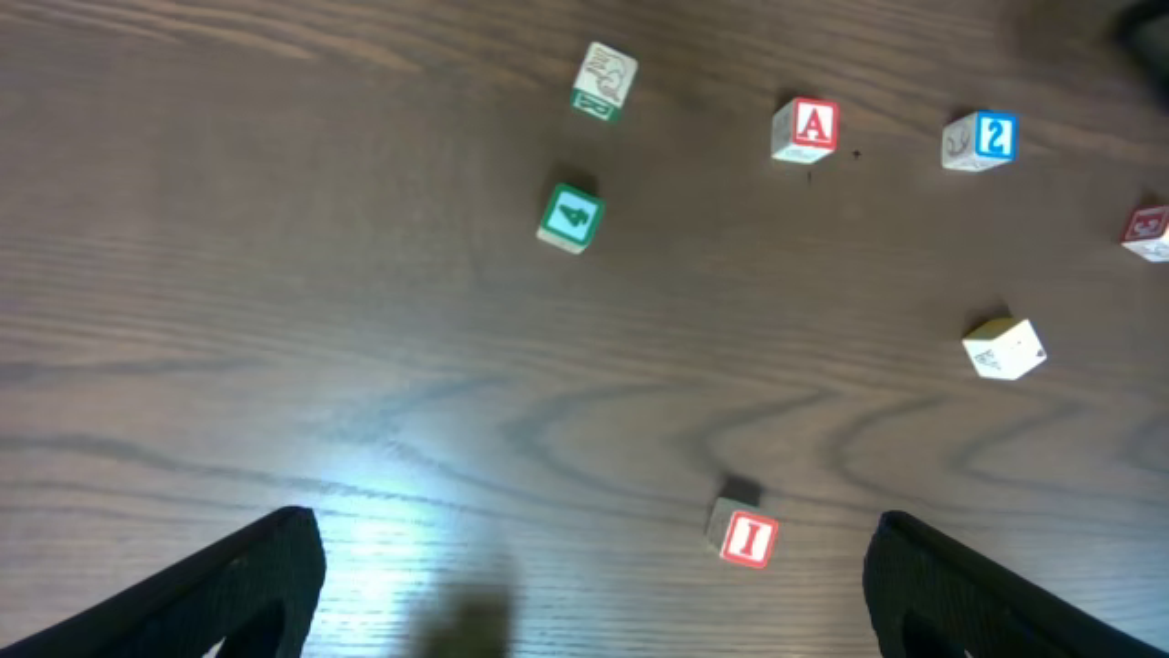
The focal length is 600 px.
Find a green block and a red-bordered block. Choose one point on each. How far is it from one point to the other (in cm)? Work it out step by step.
Green block: pixel (574, 212), depth ≈ 34.3 cm
Red-bordered block: pixel (753, 530), depth ≈ 35.9 cm
Gap across the image ≈ 21.8 cm
Depth gap = 35.9 - 34.3 = 1.6 cm
Total distance = √(gap across the image² + depth gap²) = √(21.8² + 1.6²) = 21.9 cm
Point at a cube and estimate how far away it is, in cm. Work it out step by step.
Pixel: (979, 137)
Edges: (979, 112), (979, 170)
Span in the image = 170 - 112 = 58 px
Real span ≈ 3.8 cm
Distance from the camera = focal length × real span / span in the image = 600 × 3.8 / 58 = 39.3 cm
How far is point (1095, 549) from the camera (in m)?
0.430
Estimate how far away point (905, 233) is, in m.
0.408
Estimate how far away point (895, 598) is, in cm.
8.7
